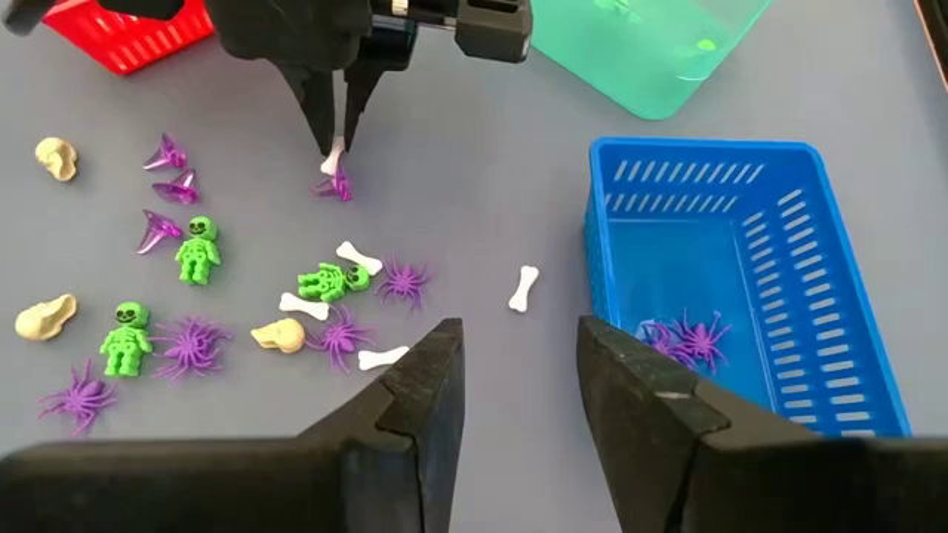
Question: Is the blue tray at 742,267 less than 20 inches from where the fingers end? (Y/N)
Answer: Y

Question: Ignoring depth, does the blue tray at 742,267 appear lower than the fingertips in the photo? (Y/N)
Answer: N

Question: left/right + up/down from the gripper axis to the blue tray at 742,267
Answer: right 5.4 inches; down 1.5 inches

